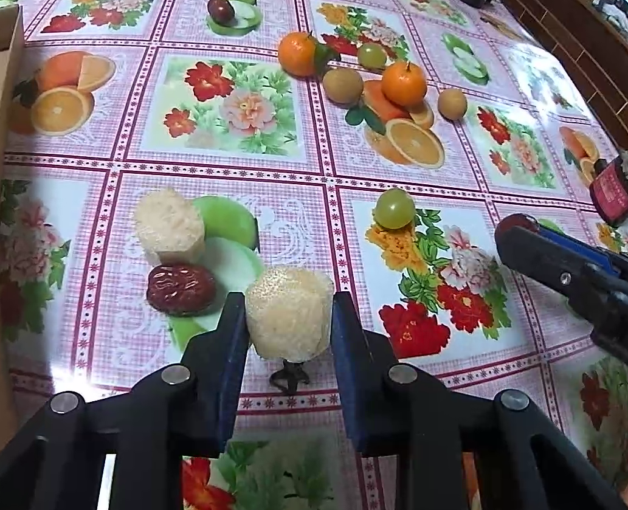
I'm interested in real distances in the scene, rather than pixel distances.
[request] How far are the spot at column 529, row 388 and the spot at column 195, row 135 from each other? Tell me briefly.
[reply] Around 25.0 centimetres.
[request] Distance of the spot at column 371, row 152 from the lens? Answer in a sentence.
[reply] The depth is 23.9 centimetres.
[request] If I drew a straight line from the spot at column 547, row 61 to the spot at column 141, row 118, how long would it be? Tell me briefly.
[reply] Around 52.7 centimetres.
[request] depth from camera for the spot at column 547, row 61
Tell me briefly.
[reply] Estimated at 40.9 centimetres.
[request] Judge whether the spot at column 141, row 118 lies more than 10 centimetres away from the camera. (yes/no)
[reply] Yes.
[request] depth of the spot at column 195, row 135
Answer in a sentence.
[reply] The spot at column 195, row 135 sits about 20.6 centimetres away.
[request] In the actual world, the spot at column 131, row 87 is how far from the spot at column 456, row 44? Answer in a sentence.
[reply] My estimate is 34.3 centimetres.
